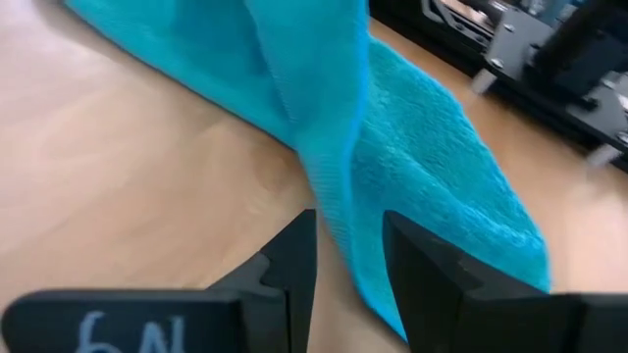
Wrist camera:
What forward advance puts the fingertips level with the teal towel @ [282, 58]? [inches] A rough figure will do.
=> Approximately 2 in.
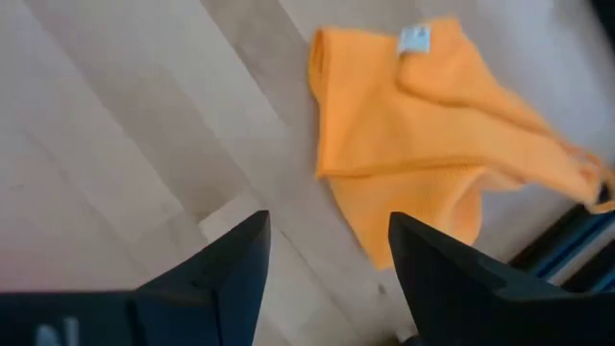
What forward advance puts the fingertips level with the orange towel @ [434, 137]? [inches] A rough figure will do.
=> Approximately 3 in.
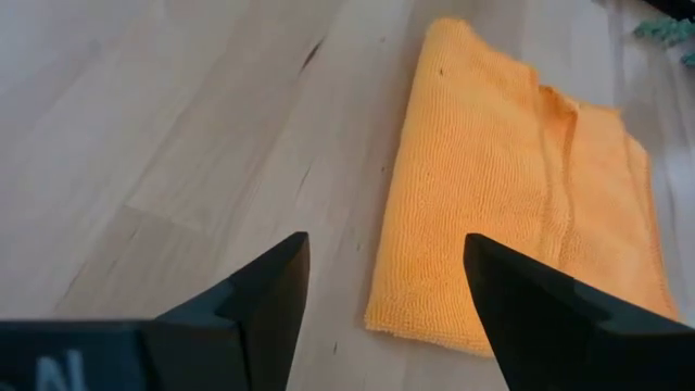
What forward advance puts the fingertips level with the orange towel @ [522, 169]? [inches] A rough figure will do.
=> Approximately 4 in.
